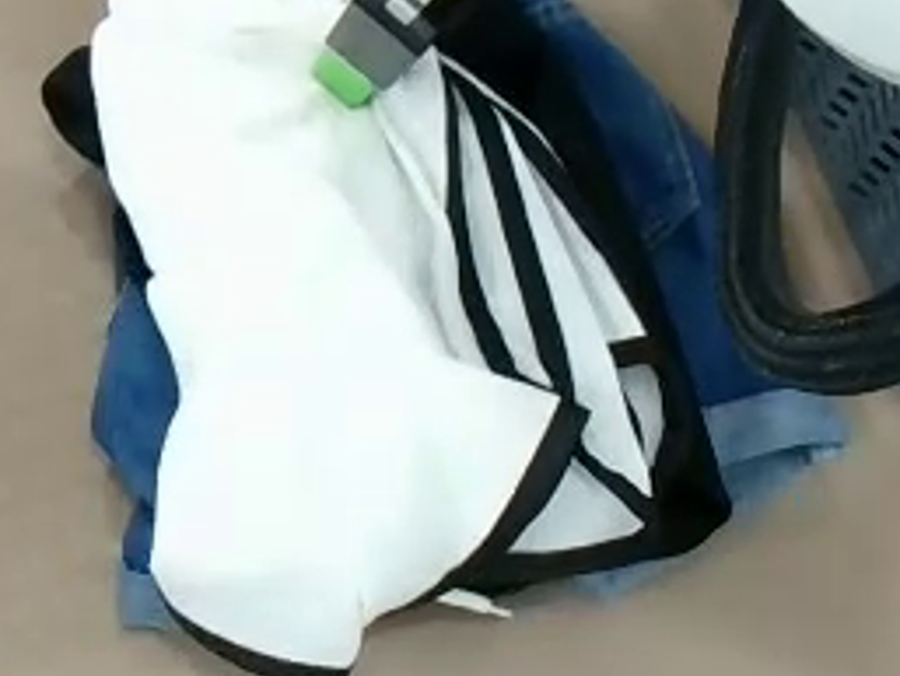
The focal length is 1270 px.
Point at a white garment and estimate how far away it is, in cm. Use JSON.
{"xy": [348, 450], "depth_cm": 40.0}
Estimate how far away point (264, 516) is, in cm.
40.3
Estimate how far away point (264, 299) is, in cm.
41.3
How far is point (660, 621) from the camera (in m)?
0.476
